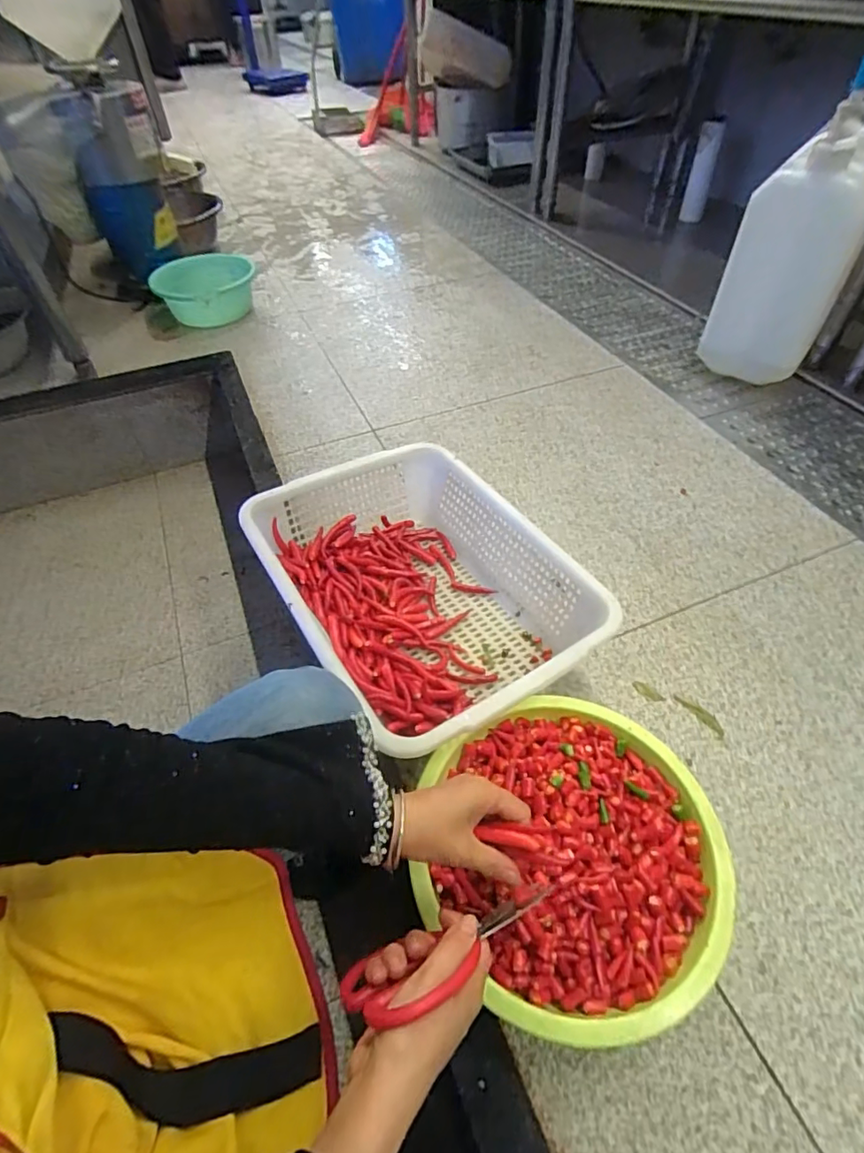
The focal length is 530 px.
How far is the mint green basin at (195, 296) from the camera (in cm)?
139.8
